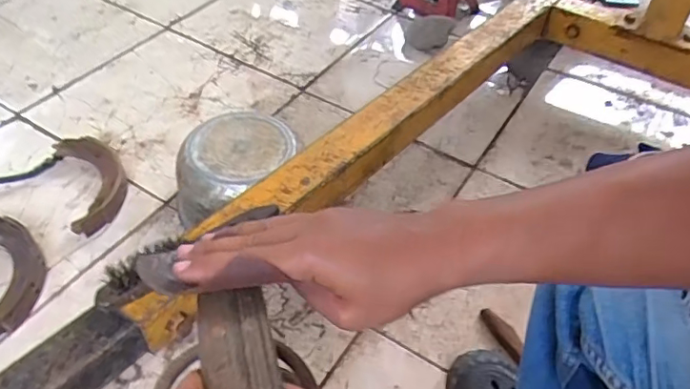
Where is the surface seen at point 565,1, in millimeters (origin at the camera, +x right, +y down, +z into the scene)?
(433, -379, 1071)

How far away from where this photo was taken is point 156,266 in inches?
12.77

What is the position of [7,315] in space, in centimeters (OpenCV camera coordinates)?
(-46.3, 16.5, 74.7)

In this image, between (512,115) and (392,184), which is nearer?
(392,184)

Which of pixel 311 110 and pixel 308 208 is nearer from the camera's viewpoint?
pixel 308 208

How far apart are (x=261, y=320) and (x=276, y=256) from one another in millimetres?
37

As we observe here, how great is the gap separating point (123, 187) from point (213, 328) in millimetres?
716

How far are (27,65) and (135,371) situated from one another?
755 millimetres

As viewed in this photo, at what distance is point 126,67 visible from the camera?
45.74 inches

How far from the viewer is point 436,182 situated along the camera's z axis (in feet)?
3.287

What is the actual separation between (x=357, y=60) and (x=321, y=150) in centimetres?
48.0

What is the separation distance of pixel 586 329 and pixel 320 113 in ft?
2.583

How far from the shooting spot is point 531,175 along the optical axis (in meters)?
1.032

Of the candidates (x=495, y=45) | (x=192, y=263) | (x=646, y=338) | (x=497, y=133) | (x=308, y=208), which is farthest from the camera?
(x=497, y=133)

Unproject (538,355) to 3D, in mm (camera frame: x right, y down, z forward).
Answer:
(177, 146, 497)

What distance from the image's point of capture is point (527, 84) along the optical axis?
117.7 centimetres

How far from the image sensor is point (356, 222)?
32.8 centimetres

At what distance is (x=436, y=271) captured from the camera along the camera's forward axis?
1.034 feet

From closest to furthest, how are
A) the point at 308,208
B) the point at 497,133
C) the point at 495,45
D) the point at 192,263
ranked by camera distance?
the point at 192,263, the point at 308,208, the point at 495,45, the point at 497,133

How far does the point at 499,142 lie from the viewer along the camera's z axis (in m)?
1.085

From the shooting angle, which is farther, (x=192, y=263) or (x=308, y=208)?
(x=308, y=208)

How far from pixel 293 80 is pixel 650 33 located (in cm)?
69.4

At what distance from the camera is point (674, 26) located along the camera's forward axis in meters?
0.995
